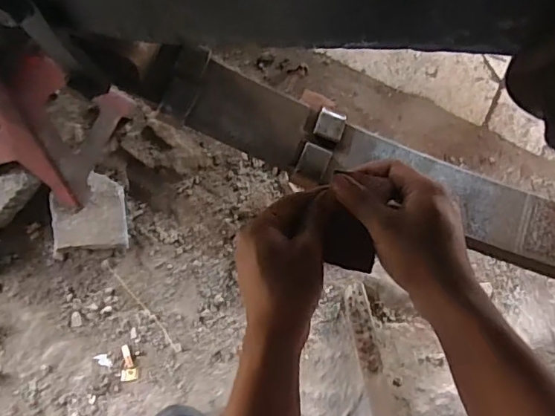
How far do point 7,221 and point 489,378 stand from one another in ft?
2.124

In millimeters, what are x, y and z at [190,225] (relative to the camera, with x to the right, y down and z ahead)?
(-122, 25, 722)

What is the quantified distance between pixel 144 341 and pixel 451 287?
47.3cm

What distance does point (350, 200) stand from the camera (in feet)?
1.343

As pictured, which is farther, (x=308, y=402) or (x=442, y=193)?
(x=308, y=402)

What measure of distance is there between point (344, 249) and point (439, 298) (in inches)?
3.49

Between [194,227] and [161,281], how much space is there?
8.7 cm

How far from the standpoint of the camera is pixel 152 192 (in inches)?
29.20

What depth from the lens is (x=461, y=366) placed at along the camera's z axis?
0.363m

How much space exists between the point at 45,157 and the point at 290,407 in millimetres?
464

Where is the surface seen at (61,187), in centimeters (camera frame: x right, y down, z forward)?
(-28.9, -2.7, 68.6)

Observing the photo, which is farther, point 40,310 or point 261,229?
point 40,310

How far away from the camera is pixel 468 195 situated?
0.484m

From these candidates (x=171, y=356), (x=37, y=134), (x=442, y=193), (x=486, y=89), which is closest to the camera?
(x=442, y=193)

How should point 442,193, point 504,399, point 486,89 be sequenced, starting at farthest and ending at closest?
point 486,89 → point 442,193 → point 504,399

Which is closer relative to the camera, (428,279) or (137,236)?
(428,279)

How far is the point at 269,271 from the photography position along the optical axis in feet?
1.261

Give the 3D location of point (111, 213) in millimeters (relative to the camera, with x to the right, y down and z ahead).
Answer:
(-231, 8, 718)

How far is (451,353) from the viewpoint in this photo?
369 mm

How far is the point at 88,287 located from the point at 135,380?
0.146 m

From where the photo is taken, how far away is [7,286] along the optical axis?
0.727 metres

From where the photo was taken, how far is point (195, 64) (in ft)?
1.486

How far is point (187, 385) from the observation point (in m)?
0.683
